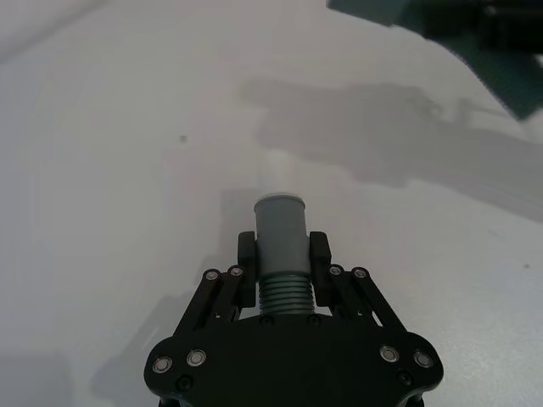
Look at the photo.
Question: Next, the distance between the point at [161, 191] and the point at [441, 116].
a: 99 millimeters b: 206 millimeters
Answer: b

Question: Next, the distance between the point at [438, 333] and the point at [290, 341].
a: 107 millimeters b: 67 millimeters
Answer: a

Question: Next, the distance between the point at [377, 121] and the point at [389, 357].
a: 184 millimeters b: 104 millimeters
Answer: a

